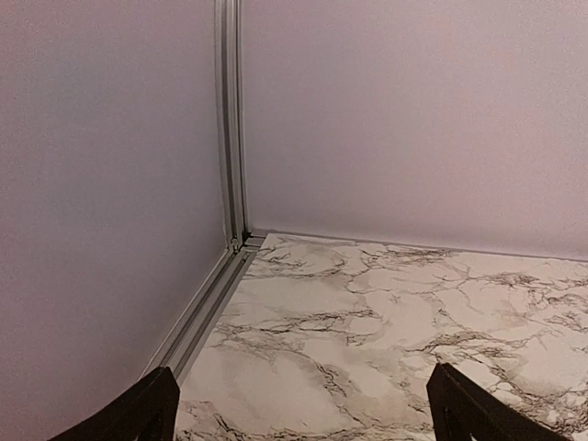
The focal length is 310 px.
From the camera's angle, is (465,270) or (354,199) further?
(354,199)

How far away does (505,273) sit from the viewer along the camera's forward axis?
1.287ft

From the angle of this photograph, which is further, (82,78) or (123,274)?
(123,274)

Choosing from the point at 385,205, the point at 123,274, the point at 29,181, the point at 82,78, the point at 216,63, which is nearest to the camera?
the point at 29,181

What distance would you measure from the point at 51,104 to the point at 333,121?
364mm

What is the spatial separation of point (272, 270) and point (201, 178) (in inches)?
6.30

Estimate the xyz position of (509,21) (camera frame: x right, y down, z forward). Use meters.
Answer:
(0.304, -0.298, 0.310)

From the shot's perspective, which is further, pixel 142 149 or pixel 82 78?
pixel 142 149

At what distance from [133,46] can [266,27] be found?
22.8cm

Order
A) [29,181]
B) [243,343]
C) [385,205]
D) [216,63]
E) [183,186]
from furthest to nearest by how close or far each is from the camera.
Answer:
[385,205]
[216,63]
[183,186]
[243,343]
[29,181]

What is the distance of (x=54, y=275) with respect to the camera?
17.8cm

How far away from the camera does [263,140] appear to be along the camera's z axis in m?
0.469

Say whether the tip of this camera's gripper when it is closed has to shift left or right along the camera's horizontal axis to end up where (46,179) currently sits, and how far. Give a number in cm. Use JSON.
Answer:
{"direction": "left", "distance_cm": 17.8}

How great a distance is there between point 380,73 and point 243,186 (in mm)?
278

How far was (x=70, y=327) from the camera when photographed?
0.626 feet

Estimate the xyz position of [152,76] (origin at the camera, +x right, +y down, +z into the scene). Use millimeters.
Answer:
(-152, -154, 269)

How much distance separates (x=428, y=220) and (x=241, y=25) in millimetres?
423

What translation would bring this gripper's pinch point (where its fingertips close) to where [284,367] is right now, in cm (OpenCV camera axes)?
(-1.5, 7.7, 17.5)

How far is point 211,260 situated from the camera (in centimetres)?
46.2

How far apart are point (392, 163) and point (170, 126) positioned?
12.38 inches

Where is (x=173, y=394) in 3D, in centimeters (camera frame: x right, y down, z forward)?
(-4.4, 5.8, 9.1)

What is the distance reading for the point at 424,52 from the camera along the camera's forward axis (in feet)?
1.197

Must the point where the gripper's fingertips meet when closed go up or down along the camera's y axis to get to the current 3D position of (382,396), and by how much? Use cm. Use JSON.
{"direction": "down", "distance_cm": 9.4}

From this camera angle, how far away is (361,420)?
217 millimetres

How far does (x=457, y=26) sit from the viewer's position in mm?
335

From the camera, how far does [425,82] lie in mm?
383

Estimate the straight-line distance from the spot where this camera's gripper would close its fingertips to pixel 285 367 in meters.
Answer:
0.191
